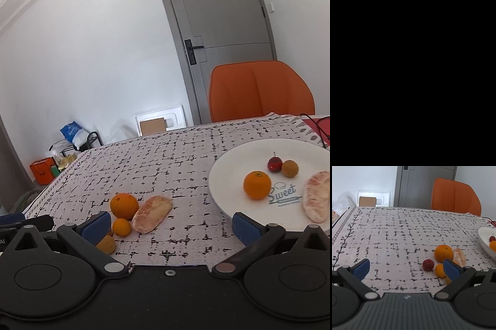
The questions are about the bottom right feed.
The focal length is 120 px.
Could you estimate how far the red fruit at (428,265) is from the camera?
About 8.9 in
How much jaw opening does the red fruit at (428,265) require?
About 1.0 in
